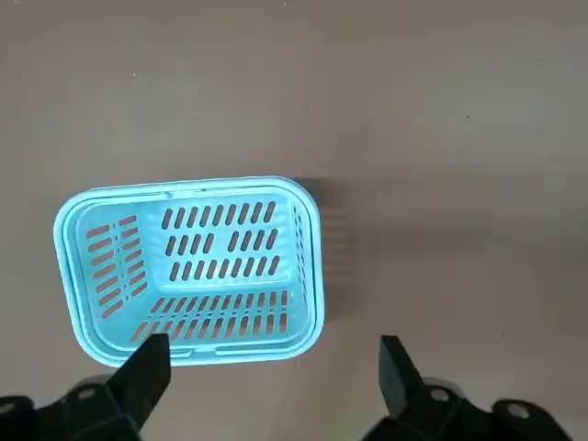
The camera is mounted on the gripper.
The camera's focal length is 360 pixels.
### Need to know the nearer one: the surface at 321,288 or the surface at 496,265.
The closer one is the surface at 321,288.

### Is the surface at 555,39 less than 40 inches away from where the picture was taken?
Yep

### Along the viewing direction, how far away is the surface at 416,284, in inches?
24.8 inches from the camera.

